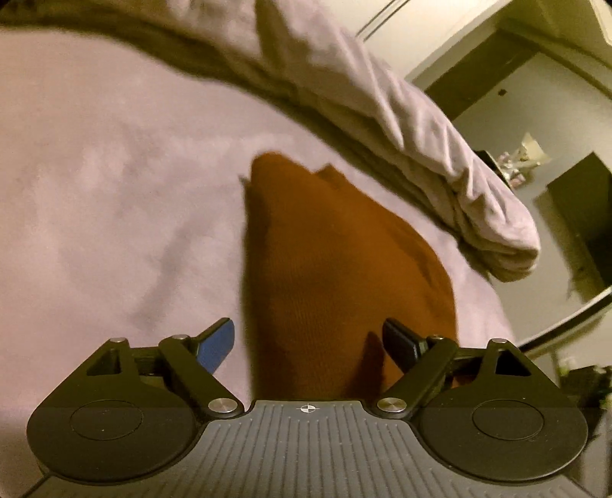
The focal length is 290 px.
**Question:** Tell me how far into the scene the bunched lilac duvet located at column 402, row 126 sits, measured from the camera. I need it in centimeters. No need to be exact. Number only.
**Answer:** 38

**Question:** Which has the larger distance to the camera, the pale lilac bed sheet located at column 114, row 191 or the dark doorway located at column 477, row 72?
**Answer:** dark doorway

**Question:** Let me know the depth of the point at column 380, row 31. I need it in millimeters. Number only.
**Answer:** 1376

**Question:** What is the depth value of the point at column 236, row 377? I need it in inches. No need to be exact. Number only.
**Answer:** 6

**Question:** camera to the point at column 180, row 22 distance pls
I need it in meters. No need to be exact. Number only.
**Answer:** 0.25

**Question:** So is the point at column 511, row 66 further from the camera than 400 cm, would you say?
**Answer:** no

